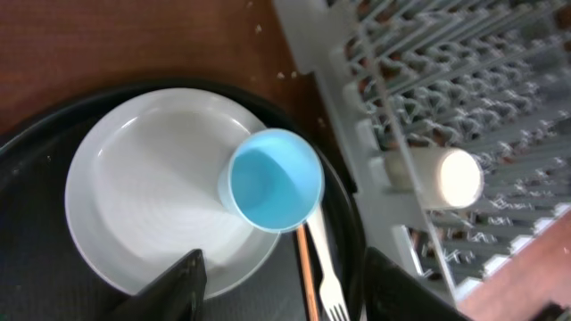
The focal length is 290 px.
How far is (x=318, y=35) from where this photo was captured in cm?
30.4

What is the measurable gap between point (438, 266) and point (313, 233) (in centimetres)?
12.2

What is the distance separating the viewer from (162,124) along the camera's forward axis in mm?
272

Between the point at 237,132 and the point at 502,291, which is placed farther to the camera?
the point at 502,291

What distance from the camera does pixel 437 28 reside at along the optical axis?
35.5 cm

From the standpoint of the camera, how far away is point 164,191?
265 mm

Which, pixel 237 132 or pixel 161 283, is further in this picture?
pixel 237 132

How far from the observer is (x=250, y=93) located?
300 mm

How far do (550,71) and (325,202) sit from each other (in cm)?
49.5

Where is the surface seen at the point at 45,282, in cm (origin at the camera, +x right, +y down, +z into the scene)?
(-18.7, 9.4, 22.3)

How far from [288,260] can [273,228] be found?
10.7 centimetres

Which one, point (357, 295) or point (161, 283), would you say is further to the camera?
point (357, 295)

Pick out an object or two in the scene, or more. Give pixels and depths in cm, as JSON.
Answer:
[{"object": "pale grey plate", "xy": [135, 196], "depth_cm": 25.5}, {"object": "light blue cup", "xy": [272, 179], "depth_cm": 29.2}]

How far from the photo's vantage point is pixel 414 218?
0.266 metres

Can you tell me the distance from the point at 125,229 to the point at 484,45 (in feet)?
1.885

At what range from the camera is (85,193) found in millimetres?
233

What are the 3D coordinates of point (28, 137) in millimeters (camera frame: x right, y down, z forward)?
(-199, -18, 222)

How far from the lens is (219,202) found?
0.282 metres
